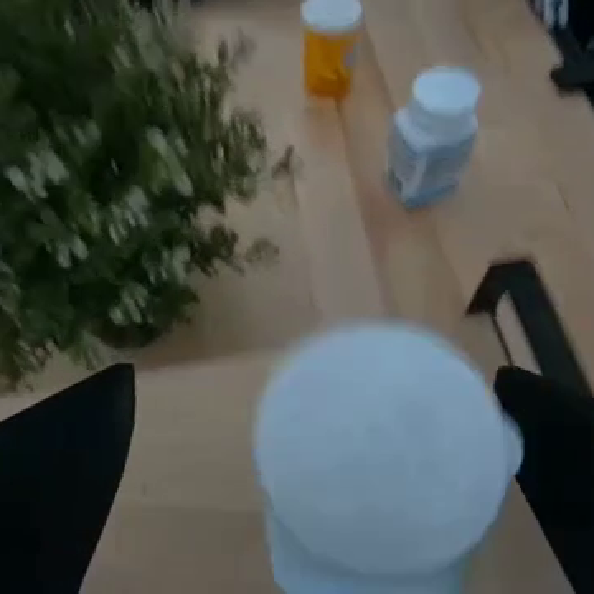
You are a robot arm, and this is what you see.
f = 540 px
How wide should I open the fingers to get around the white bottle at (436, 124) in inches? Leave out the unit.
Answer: 2.0
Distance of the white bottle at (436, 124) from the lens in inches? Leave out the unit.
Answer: 12.7
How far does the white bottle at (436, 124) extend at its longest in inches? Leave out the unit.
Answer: 3.7
